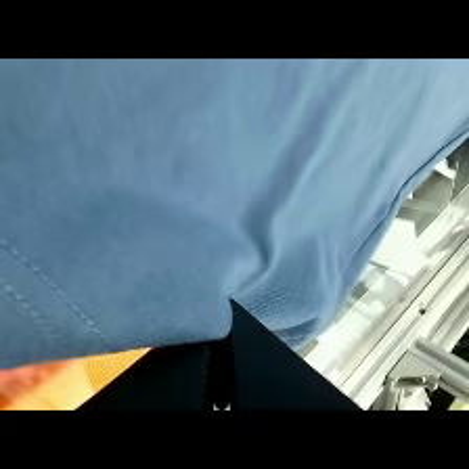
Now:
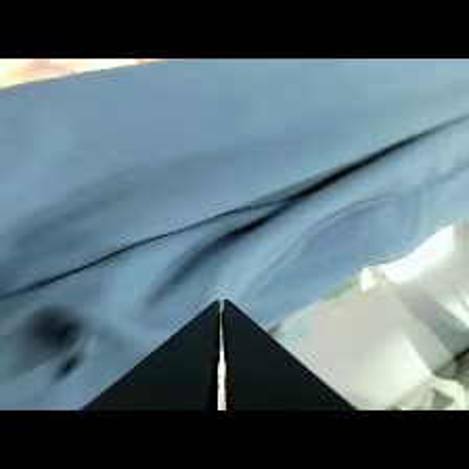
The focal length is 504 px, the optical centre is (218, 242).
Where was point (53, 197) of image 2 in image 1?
out of view
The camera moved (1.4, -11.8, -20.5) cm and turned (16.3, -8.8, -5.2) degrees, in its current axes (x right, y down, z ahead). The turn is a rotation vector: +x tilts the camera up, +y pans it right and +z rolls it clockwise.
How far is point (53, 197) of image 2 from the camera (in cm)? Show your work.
Match in image 1: out of view, so can't triangulate
Depth by eye ≈ 23.5 cm
